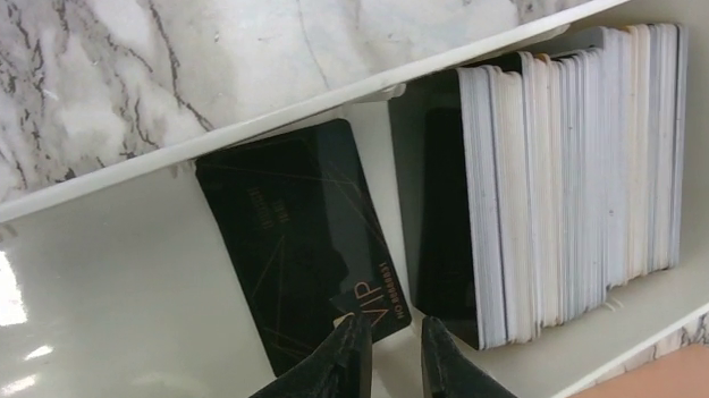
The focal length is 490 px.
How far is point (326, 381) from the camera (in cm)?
9.2
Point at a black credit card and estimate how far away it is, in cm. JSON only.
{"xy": [284, 181], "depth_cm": 17.2}
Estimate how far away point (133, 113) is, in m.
0.153
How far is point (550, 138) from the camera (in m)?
0.149
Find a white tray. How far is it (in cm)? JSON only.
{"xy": [90, 318], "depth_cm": 15.8}
